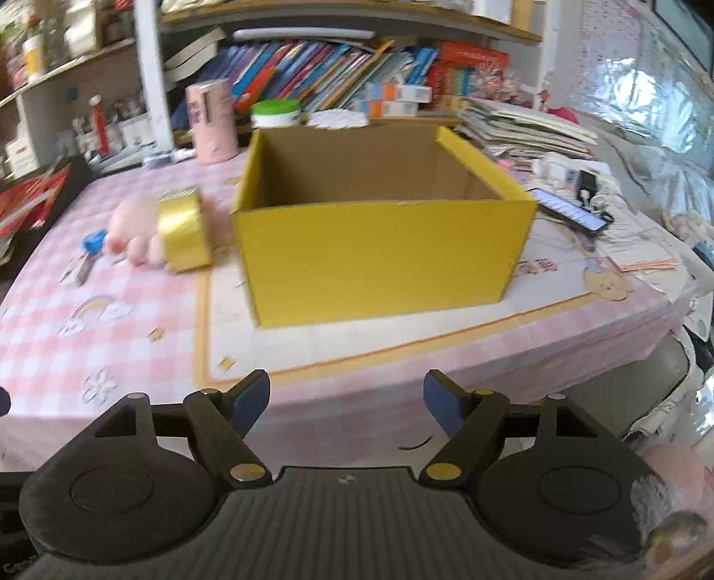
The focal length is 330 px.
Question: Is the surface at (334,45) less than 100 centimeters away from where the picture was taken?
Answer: Yes.

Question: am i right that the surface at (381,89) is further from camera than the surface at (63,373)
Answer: Yes.

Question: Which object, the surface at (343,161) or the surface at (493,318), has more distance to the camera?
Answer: The surface at (343,161).

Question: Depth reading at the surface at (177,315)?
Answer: 30 centimeters.

